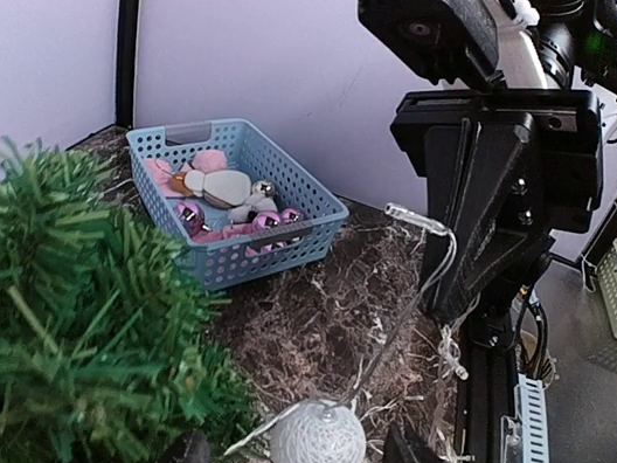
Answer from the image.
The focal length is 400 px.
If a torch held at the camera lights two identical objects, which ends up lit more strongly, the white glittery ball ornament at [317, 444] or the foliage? The foliage.
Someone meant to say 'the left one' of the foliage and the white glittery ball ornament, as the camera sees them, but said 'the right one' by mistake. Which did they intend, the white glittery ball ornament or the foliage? The foliage.
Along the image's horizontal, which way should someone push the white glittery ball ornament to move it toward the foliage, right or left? Left.
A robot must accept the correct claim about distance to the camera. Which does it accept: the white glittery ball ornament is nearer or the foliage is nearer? The foliage is nearer.
